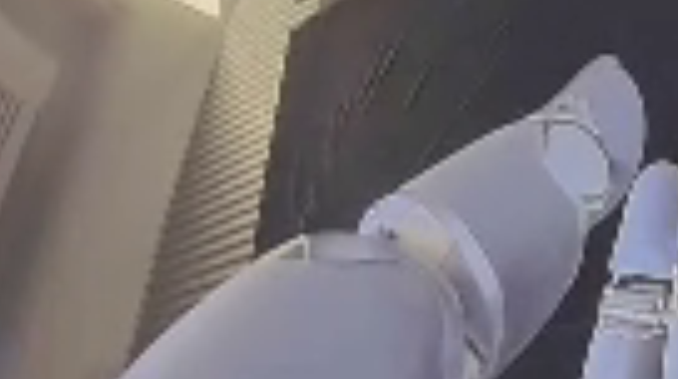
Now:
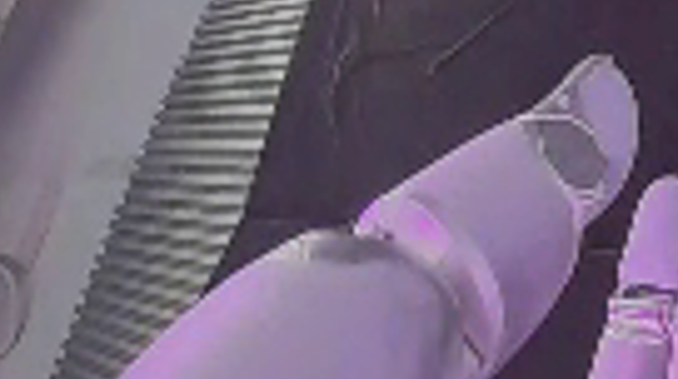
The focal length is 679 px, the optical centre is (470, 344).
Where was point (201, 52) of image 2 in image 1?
[170, 248]
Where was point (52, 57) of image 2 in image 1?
[28, 289]
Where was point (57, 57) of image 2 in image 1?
[33, 288]
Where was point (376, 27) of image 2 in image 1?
[331, 181]
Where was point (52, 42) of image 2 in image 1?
[26, 275]
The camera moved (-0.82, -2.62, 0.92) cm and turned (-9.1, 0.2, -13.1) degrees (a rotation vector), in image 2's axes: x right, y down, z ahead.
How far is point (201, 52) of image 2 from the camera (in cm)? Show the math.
In image 1: (170, 248)
Lens distortion: too large to triangulate
Estimated depth ≈ 131.1 cm
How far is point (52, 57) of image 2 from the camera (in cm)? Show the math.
In image 1: (28, 289)
Lens distortion: too large to triangulate
Estimated depth ≈ 140.2 cm
